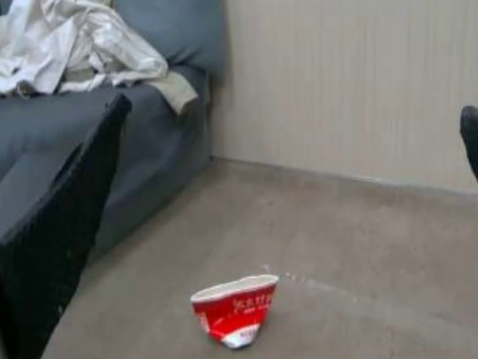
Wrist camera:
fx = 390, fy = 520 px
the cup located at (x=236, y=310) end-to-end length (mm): 130
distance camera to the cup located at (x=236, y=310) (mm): 699
